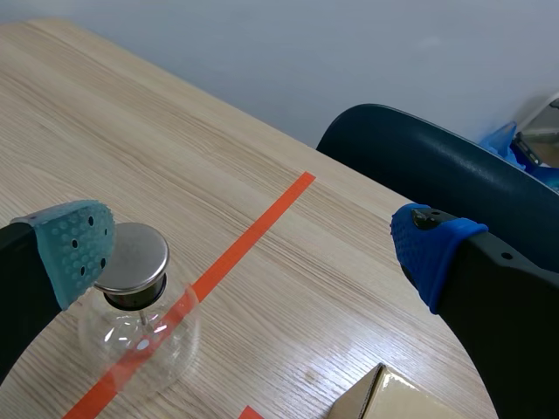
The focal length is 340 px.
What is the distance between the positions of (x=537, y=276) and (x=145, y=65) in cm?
73.0

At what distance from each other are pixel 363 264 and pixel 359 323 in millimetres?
81

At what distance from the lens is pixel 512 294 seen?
0.223ft

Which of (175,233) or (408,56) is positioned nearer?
(175,233)

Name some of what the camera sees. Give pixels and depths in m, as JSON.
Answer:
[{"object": "flask", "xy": [140, 326], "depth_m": 0.230}]

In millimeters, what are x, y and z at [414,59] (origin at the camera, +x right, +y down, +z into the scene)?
(420, -479, 1098)

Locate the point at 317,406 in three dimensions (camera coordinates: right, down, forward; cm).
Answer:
(2.9, 17.9, 30.4)

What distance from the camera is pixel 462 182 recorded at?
528 mm

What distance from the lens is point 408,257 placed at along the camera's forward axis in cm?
10.3

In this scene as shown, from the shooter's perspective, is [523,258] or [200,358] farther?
[200,358]

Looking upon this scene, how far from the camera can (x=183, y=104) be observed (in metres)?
0.585

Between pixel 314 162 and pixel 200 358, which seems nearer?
pixel 200 358

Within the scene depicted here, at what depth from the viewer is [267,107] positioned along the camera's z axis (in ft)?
3.445

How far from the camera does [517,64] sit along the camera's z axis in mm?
1287

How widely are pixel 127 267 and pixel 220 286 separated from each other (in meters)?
0.178

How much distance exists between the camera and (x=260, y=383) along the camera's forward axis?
0.308 meters

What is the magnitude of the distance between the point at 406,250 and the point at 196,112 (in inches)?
21.12

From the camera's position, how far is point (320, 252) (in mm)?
422
